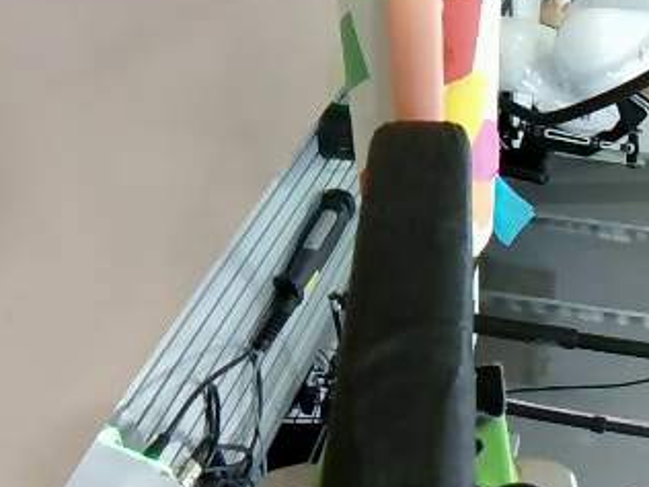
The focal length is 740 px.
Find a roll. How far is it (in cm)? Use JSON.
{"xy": [422, 13], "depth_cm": 14.4}
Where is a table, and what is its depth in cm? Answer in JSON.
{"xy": [9, 87], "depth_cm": 31.2}
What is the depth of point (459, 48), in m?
0.166
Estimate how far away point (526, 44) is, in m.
1.067
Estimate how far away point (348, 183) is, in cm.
108.0
